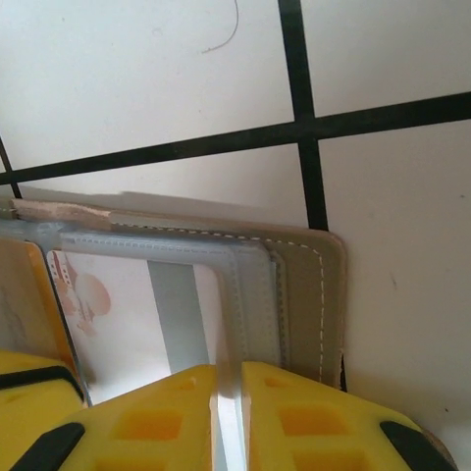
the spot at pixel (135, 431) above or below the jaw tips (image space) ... below
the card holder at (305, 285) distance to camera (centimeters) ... 7.9
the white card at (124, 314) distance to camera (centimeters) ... 10.4
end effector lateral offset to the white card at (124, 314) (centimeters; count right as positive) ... -2.8
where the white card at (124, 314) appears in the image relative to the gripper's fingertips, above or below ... above
